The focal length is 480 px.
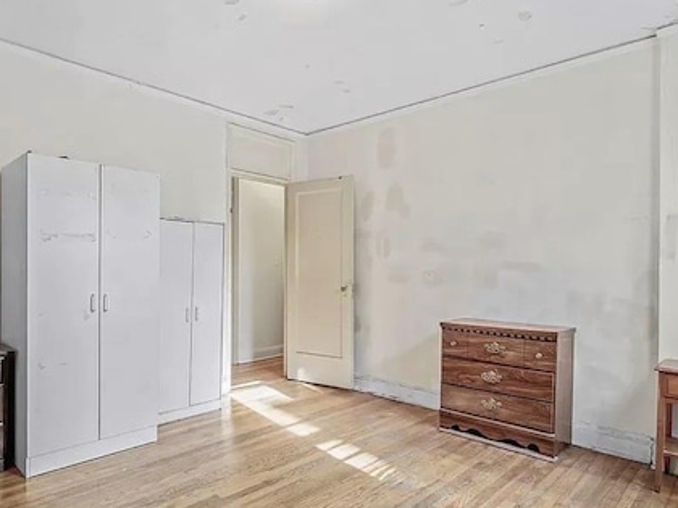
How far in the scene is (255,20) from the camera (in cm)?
305

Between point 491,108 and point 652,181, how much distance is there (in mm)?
1320

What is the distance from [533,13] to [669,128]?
111 cm

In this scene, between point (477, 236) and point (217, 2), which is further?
point (477, 236)

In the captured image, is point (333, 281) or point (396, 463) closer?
point (396, 463)

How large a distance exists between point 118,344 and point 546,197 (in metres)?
3.25

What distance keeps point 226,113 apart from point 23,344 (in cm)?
278

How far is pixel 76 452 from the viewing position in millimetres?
2817

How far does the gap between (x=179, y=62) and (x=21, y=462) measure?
2890 millimetres

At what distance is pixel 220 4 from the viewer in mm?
2848

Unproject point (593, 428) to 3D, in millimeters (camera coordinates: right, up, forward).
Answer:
(1766, -1231, 3460)

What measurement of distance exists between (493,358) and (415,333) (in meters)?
1.06

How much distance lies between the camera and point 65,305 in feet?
9.26

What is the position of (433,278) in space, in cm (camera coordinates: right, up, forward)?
(83, -23, 441)

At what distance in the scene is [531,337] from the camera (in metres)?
3.36

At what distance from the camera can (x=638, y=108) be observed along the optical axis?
135 inches

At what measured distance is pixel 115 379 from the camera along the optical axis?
3.04 meters

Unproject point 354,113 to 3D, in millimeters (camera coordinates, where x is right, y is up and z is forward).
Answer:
(129, 1337, 4794)

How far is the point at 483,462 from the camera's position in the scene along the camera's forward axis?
10.3ft

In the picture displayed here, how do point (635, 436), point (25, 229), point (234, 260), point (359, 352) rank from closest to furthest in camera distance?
1. point (25, 229)
2. point (635, 436)
3. point (359, 352)
4. point (234, 260)

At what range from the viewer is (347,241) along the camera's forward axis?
4.90 metres

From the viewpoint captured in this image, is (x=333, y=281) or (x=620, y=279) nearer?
(x=620, y=279)

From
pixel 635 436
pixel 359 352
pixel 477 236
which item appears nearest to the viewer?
pixel 635 436
